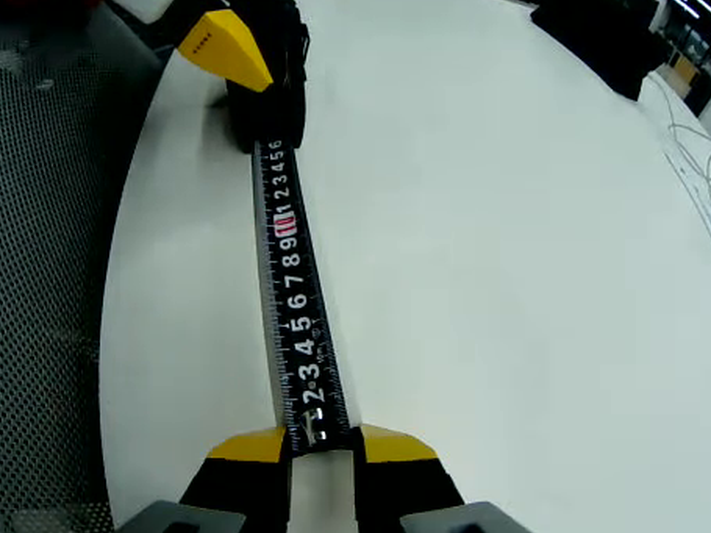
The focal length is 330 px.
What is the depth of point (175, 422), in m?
0.12
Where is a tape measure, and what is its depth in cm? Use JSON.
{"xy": [297, 333], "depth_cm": 13.5}
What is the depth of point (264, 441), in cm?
9.0
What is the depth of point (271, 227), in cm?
15.9
